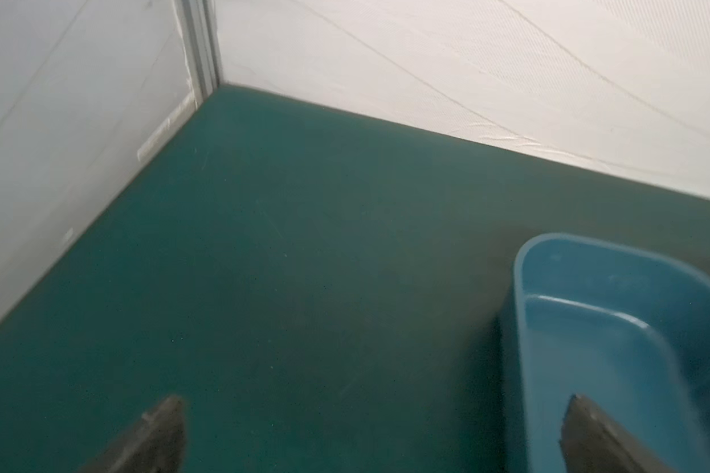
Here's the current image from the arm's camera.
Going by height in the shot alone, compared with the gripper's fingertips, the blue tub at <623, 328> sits higher.
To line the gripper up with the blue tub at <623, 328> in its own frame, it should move 212 millimetres to the right and 140 millimetres down.
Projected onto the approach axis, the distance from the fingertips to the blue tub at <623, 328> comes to 174 millimetres.
